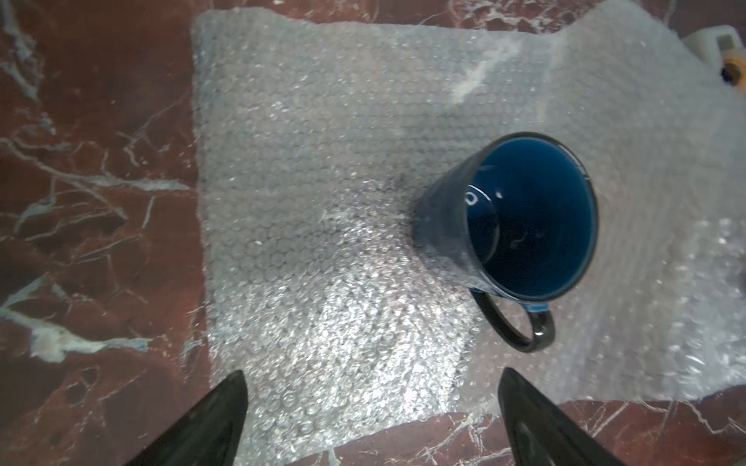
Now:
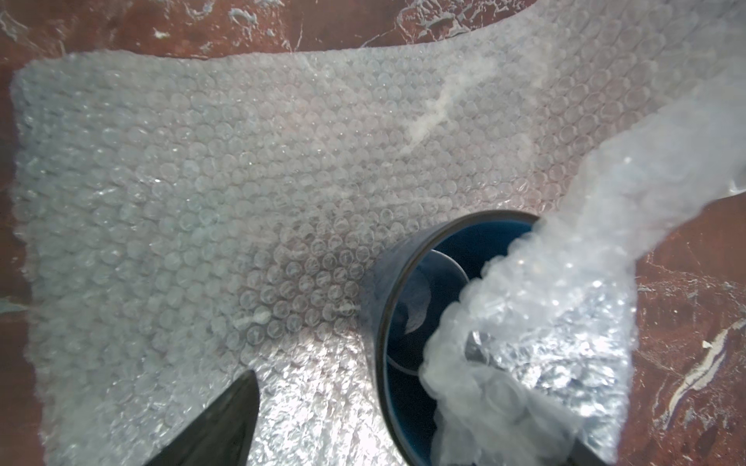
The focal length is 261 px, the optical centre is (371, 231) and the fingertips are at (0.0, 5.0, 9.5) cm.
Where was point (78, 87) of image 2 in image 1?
[240, 33]
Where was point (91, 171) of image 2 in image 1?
[244, 93]
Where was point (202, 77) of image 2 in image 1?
[316, 37]
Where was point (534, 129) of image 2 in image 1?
[545, 101]
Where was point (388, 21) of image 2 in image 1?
[442, 4]
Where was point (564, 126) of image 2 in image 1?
[567, 101]
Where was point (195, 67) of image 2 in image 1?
[312, 28]
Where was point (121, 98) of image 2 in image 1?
[267, 44]
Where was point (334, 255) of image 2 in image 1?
[399, 179]
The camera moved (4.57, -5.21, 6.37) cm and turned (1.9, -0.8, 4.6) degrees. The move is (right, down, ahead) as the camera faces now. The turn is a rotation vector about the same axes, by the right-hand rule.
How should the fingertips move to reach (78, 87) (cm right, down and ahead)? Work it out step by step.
Same point in image 1: (240, 33)
Lens distortion: small
Without the rotation = (240, 33) rotated by (-1.9, 0.8, -4.6) degrees = (233, 58)
Parallax in x = 233 − 78 = 155 px
Pixels from centre = 233 − 371 = -138 px
Depth = (focal length × move right − pixels from centre × move ahead) ÷ parallax = (261 × 4.57 − (-138) × 6.37) ÷ 155 = (1192.77 − (-879.06)) ÷ 155 = 2071.83 ÷ 155 = 13.4 cm
Right of the camera ≈ -15.1 cm
Down from the camera ≈ -7.0 cm
Offset = (right, down, depth) − fingertips = (-15.1, -7.0, 13.4) − (0.0, 5.0, 9.5) = (-15.1, -12.0, 3.9) cm
If I closed now, would that point be between the fingertips? no
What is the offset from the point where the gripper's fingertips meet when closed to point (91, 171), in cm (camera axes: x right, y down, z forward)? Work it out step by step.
Same point in image 1: (244, 93)
Lens distortion: small
Without the rotation = (244, 93) rotated by (-1.9, 0.8, -4.6) degrees = (240, 115)
Parallax in x = 240 − 91 = 149 px
Pixels from centre = 240 − 371 = -131 px
Depth = (focal length × move right − pixels from centre × move ahead) ÷ parallax = (261 × 4.57 − (-131) × 6.37) ÷ 149 = (1192.77 − (-834.47)) ÷ 149 = 2027.24 ÷ 149 = 13.6 cm
Right of the camera = (x − centre x) × depth ÷ focal length = (91 − 371) × 13.6 ÷ 261 = -14.6 cm
Down from the camera = (y − centre y) × depth ÷ focal length = (171 − 231) × 13.6 ÷ 261 = -3.1 cm
Offset = (right, down, depth) − fingertips = (-14.6, -3.1, 13.6) − (0.0, 5.0, 9.5) = (-14.6, -8.1, 4.1) cm
If I closed now, would that point be between the fingertips? no
